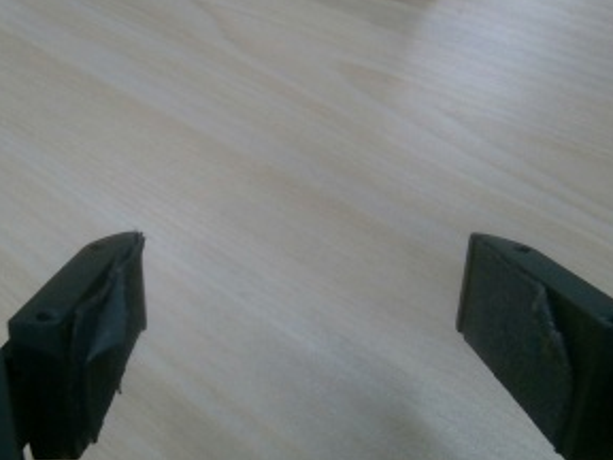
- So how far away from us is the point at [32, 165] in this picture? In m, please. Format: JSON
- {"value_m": 0.171}
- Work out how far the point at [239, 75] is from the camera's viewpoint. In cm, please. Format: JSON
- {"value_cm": 20.0}
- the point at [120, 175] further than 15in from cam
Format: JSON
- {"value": false}
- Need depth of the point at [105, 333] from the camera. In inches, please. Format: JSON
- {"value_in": 2.9}
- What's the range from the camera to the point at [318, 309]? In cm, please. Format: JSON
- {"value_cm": 14.5}
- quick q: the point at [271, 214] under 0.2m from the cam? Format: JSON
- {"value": true}
